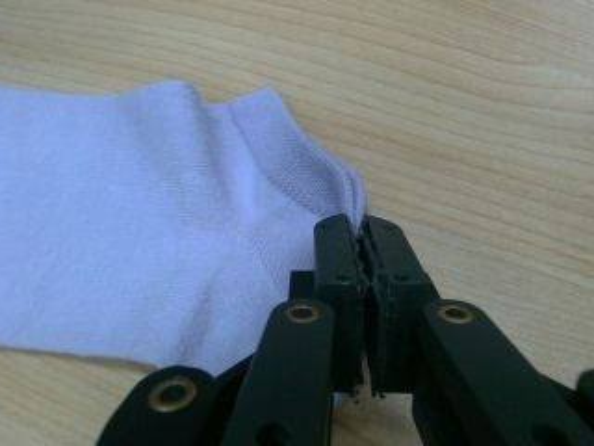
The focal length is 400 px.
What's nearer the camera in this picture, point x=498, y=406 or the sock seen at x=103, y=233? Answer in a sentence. Between point x=498, y=406 and the sock seen at x=103, y=233, the one more in the foreground is point x=498, y=406.
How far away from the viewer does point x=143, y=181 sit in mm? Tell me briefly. Along the camera's viewing axis, point x=143, y=181 is 105 mm out.
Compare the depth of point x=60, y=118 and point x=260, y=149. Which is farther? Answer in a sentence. Seen from the camera, of point x=60, y=118 and point x=260, y=149 the further one is point x=60, y=118.
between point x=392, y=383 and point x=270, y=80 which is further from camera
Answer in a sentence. Between point x=392, y=383 and point x=270, y=80, the greater distance from the camera belongs to point x=270, y=80.
